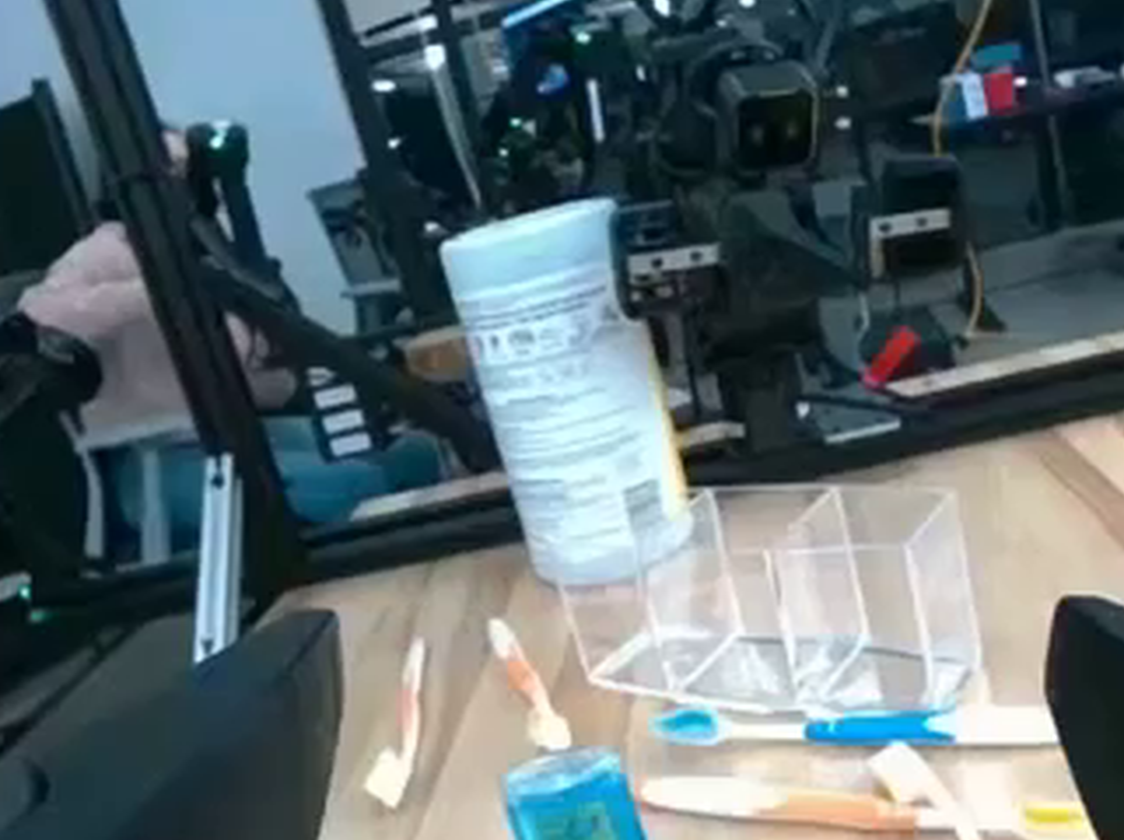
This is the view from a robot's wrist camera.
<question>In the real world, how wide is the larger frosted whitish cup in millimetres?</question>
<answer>approx. 101 millimeters</answer>
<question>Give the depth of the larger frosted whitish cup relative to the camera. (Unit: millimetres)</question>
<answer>approx. 639 millimeters</answer>
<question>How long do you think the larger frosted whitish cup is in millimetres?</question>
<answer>approx. 215 millimeters</answer>
